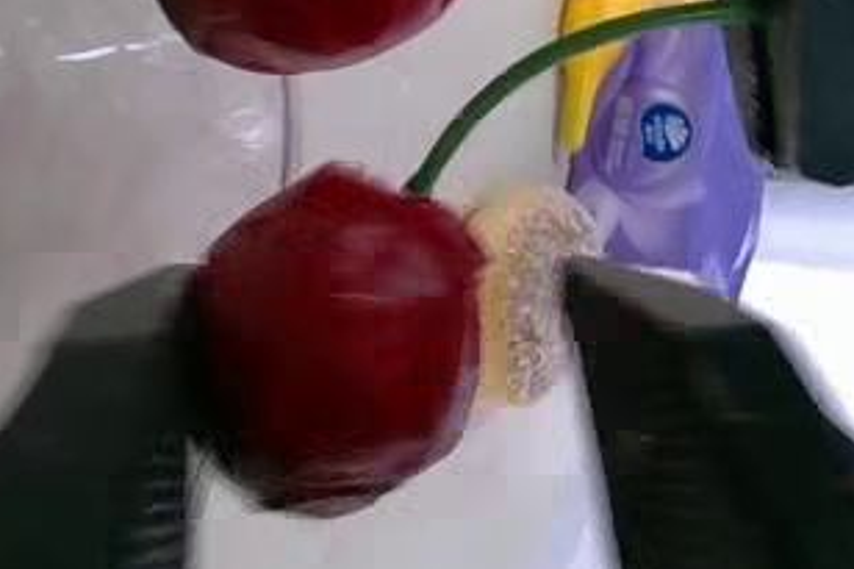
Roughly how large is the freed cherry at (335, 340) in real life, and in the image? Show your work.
Actual span ~ 2.9 cm
Endpoints: (327, 515), (344, 168)
Span in the image = sqrt((344 - 327)**2 + (515 - 168)**2) = 347 px
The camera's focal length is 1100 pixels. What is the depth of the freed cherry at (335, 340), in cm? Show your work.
Depth = focal length * actual span / span in the image = 1100 * 2.9 / 347 = 9.2 cm
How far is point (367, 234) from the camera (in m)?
0.087
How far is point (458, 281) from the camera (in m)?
0.087
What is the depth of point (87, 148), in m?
0.224
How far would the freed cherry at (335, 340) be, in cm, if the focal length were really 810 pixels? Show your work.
Depth = focal length * actual span / span in the image = 810 * 2.9 / 347 = 6.8 cm
